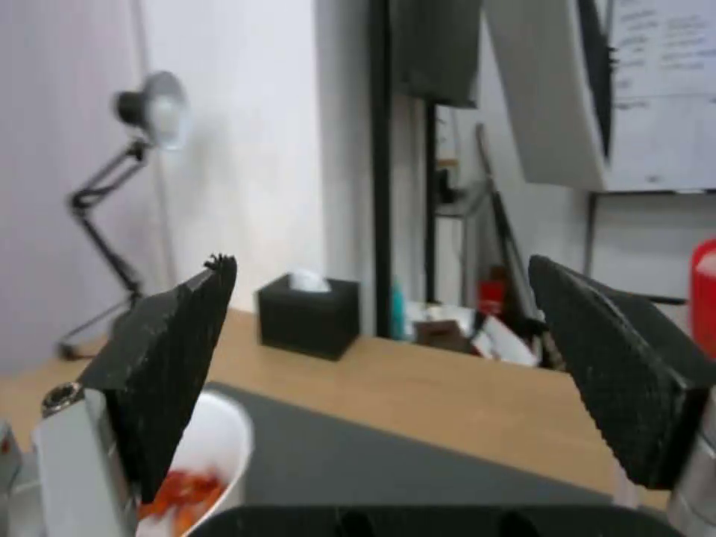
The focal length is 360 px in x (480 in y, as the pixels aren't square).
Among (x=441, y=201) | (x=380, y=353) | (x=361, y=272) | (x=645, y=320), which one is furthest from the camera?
(x=441, y=201)

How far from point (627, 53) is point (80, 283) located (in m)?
2.848

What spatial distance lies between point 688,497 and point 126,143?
4.189 ft

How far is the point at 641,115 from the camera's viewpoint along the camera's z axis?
2.153m

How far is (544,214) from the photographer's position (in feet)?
8.500

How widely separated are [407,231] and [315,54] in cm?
65.2

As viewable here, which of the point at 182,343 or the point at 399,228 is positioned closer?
the point at 182,343

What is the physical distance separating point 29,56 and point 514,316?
273.9 cm

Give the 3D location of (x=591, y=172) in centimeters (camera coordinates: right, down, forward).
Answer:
(93.3, -27.7, 144.7)

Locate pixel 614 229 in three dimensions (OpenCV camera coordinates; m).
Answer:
(1.712, -0.179, 2.421)

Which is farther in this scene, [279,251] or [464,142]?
[464,142]

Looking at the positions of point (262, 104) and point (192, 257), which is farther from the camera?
point (192, 257)

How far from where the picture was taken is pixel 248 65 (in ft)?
2.790

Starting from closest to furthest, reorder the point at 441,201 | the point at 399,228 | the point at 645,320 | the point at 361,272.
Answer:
the point at 645,320
the point at 361,272
the point at 399,228
the point at 441,201

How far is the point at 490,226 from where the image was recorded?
273.1 centimetres

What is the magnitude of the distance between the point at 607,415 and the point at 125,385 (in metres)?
0.110

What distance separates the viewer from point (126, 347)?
79 millimetres

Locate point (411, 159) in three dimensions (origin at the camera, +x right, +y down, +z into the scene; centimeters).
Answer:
(18.9, -28.3, 130.7)

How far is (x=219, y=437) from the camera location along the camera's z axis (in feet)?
1.470

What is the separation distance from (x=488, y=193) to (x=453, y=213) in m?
0.963

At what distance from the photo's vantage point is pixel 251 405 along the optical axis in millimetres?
634

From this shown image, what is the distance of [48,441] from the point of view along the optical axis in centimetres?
6.1

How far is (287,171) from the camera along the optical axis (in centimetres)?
86.1
